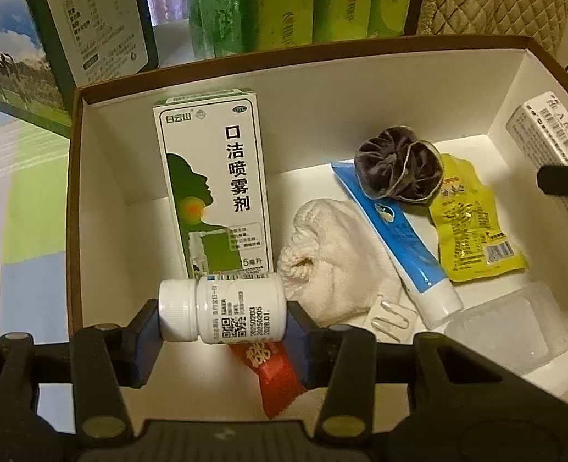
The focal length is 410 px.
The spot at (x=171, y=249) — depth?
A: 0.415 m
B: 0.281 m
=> B
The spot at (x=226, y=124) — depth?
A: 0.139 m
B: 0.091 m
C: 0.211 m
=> C
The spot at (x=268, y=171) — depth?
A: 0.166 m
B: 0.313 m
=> B
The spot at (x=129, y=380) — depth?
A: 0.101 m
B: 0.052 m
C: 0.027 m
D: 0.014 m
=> A
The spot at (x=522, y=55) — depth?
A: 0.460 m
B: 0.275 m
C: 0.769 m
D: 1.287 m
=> B
